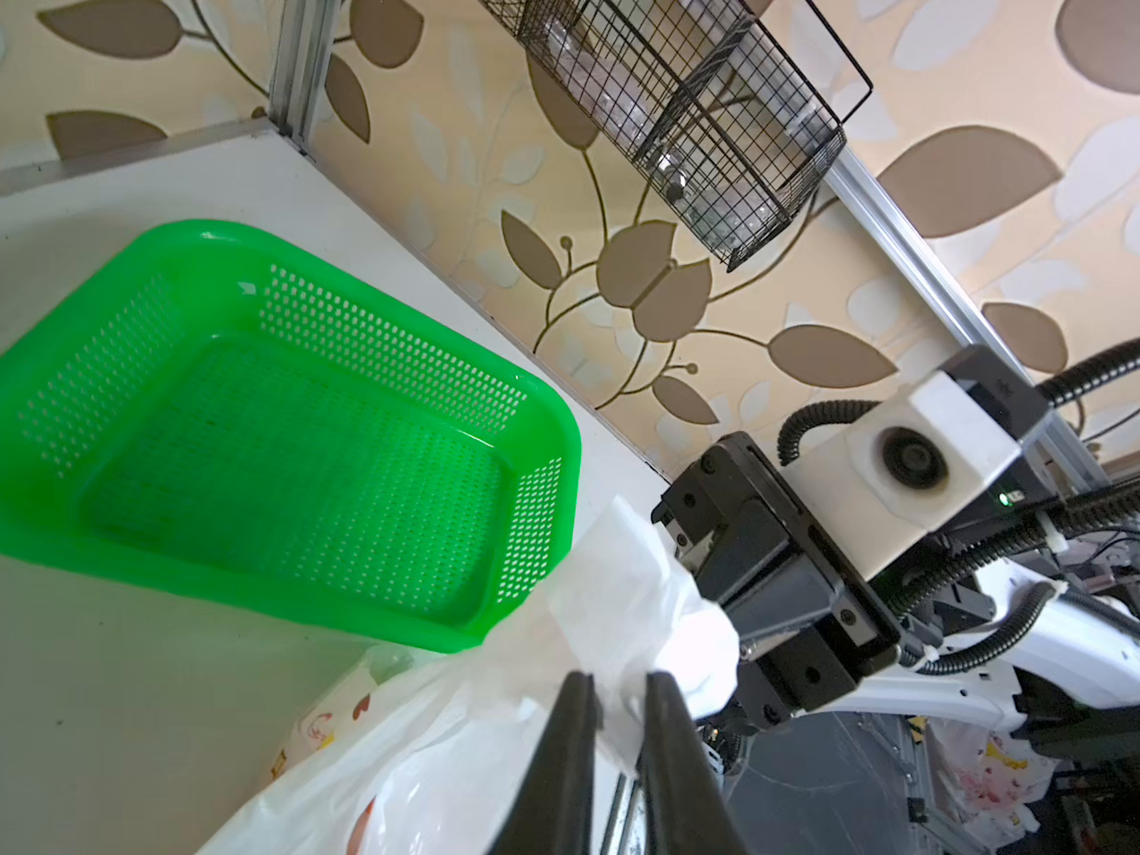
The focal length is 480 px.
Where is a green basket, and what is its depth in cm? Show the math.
Pixel: (236, 434)
Endpoints: (227, 603), (305, 253)
Size in pixels = √((305 - 227)² + (603 - 253)²) = 359 px
Actual size ≈ 26.8 cm
Distance from the camera = focal length × actual size / size in pixels = 480 × 26.8 / 359 = 35.8 cm
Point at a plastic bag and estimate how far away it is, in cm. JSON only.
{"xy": [607, 607], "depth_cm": 10.4}
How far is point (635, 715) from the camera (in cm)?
8.9
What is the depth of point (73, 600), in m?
0.305
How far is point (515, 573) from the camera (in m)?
0.454
